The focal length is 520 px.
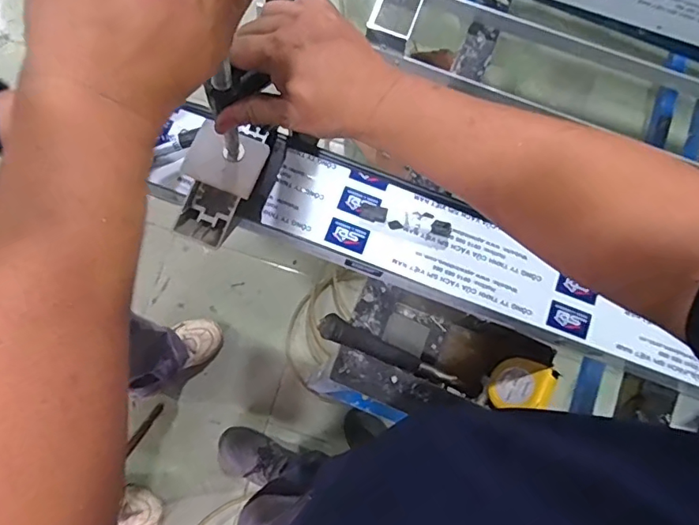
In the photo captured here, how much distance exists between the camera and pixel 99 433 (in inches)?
7.92

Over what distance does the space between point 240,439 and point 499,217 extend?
1113 millimetres

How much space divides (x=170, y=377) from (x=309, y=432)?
0.381 m

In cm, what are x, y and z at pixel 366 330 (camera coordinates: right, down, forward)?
(1.8, 7.8, 60.8)

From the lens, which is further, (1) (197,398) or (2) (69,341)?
(1) (197,398)

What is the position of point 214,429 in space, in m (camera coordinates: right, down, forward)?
(-0.352, 0.433, 1.340)

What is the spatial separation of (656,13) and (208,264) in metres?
1.105

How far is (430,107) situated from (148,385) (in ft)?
3.468

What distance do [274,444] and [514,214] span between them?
1067mm

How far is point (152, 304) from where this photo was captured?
1.368 m

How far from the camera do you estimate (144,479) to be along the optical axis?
50.45 inches

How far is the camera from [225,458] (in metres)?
1.324

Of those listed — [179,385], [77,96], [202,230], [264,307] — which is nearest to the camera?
[77,96]

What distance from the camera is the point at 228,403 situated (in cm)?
135.6

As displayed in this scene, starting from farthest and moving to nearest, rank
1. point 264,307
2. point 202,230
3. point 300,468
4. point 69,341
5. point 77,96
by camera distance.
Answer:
point 264,307, point 300,468, point 202,230, point 77,96, point 69,341

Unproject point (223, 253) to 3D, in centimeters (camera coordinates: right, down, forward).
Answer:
(-34.8, -2.5, 142.2)

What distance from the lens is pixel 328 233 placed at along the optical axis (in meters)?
0.578

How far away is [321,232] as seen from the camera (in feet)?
1.896

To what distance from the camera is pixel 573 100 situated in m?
1.669

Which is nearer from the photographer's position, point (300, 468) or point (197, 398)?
point (300, 468)

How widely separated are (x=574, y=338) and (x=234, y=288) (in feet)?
3.329

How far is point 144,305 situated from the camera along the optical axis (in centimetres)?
135.9

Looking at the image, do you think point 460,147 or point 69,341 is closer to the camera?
point 69,341
